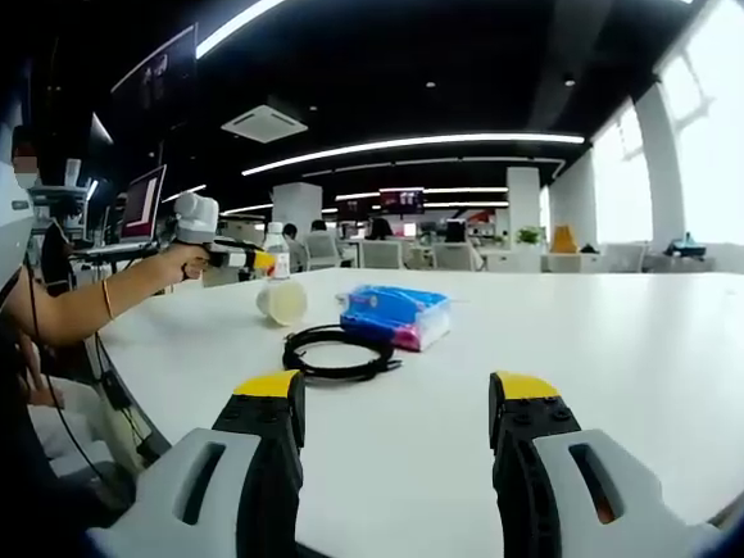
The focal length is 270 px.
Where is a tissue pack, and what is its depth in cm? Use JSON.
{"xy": [408, 317], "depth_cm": 35.2}
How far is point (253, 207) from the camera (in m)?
4.942
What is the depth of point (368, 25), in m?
1.726
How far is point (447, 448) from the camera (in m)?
0.144
